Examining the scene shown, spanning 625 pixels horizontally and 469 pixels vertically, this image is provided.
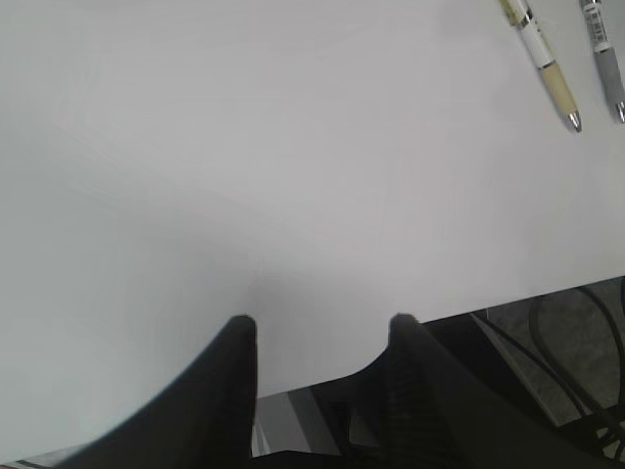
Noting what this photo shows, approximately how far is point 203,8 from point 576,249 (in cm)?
29.7

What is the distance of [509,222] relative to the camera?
1.139 ft

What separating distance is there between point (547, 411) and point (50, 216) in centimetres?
55.0

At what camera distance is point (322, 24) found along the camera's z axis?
0.305 metres

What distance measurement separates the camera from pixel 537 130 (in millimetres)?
344

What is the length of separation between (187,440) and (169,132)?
248 millimetres

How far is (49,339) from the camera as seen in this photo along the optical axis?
29.1 cm

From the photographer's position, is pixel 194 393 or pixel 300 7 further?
pixel 300 7

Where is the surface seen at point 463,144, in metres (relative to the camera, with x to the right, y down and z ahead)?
(0.100, -0.060, 0.333)

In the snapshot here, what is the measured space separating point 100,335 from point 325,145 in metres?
0.175

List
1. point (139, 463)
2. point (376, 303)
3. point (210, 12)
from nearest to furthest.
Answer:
point (139, 463) → point (210, 12) → point (376, 303)

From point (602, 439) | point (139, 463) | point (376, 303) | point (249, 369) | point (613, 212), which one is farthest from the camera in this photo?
point (602, 439)

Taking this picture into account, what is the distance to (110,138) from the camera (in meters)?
0.287

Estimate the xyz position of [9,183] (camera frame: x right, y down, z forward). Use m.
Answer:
(-0.166, -0.028, 0.278)

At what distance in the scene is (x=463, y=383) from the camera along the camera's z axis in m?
0.087

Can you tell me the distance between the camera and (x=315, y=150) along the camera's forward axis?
1.025 feet

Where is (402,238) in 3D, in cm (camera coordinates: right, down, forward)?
(6.0, 0.3, 33.2)

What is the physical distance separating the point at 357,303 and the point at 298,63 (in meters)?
0.156

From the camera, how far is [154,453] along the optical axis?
6.8 centimetres

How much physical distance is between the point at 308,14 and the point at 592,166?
0.734 feet

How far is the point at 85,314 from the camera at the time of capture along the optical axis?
0.964ft

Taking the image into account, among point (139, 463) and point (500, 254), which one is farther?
point (500, 254)

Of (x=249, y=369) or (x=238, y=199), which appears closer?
(x=249, y=369)
